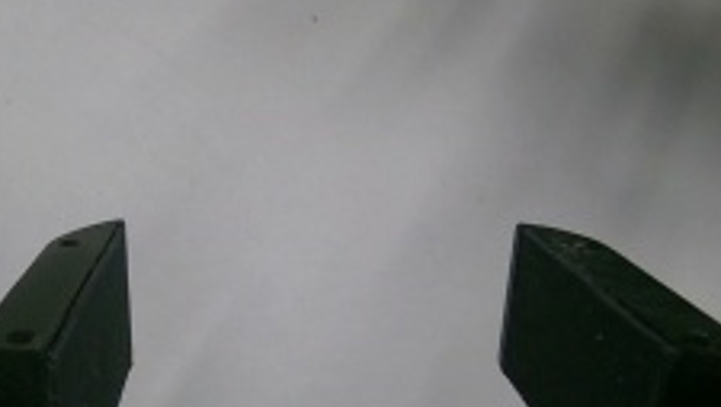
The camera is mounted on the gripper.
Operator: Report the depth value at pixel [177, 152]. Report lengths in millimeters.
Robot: It's about 194 millimetres away.
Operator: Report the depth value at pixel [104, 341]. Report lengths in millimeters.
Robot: It's about 87 millimetres away.
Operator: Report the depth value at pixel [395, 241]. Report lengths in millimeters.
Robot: It's about 209 millimetres away.
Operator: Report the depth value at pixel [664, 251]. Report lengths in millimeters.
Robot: It's about 252 millimetres away.
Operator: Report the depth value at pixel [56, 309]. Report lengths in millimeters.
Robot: It's about 74 millimetres away.
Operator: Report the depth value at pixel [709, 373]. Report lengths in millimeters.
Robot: It's about 76 millimetres away.
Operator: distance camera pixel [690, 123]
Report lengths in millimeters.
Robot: Depth: 295 millimetres.
